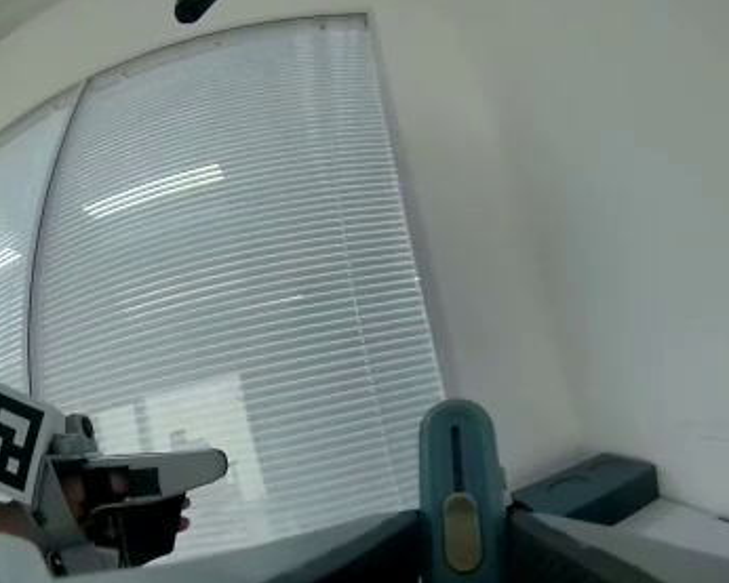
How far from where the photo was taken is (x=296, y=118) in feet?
2.982

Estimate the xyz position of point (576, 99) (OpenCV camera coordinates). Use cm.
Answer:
(36.1, -38.6, 48.8)

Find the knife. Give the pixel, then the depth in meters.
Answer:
(458,552), 0.075 meters

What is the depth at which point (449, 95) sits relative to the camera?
35.12 inches

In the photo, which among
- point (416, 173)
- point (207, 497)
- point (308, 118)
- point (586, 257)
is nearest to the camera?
point (586, 257)

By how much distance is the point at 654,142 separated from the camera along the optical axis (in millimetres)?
333

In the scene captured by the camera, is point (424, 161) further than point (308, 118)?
No

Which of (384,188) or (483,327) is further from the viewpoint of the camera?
(384,188)

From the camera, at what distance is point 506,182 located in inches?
30.94

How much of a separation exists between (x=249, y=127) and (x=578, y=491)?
45.68 inches

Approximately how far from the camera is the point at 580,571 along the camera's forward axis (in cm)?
4.3

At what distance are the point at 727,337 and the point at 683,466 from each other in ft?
0.758

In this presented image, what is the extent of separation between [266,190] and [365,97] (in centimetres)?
39.8

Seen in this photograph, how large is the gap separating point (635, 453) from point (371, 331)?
23.84 inches

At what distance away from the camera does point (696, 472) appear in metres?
0.251

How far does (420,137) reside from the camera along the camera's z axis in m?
0.843

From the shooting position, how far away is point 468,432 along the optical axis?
0.097m

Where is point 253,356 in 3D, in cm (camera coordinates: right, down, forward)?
(-24.7, 13.6, 71.4)
